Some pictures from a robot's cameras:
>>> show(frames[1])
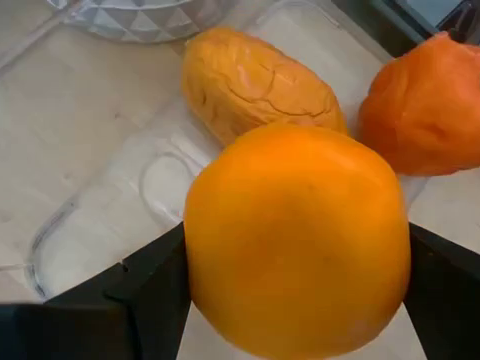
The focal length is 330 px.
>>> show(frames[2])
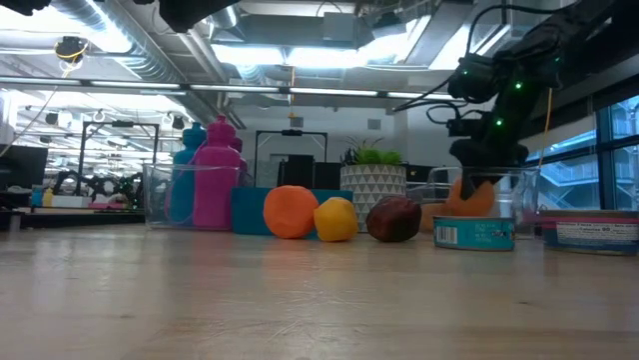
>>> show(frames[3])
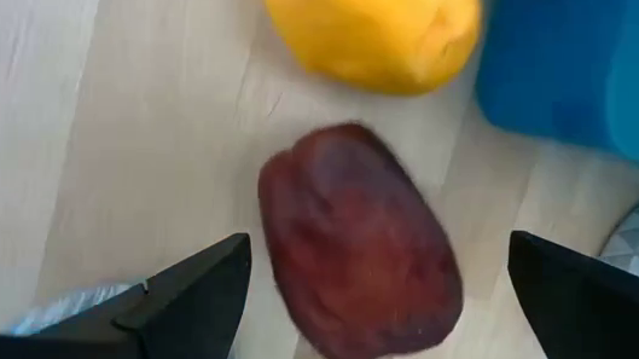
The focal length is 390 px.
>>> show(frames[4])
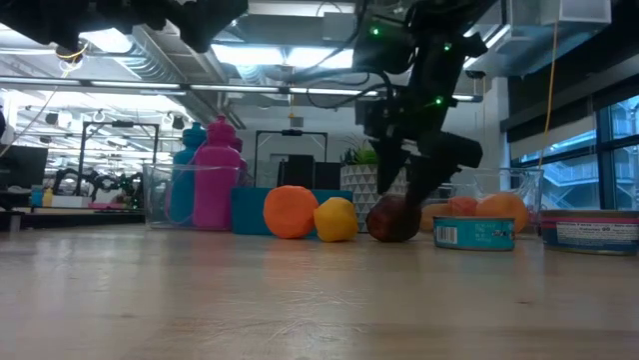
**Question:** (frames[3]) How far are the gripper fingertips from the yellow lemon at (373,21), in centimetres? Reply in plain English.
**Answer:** Around 6.1 cm, I'd say.

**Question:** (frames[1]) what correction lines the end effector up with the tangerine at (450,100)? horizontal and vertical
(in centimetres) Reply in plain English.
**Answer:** 6.4 cm to the right and 3.9 cm up should do it.

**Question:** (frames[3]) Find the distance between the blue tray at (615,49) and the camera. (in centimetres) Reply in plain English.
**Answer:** Around 11.0 cm.

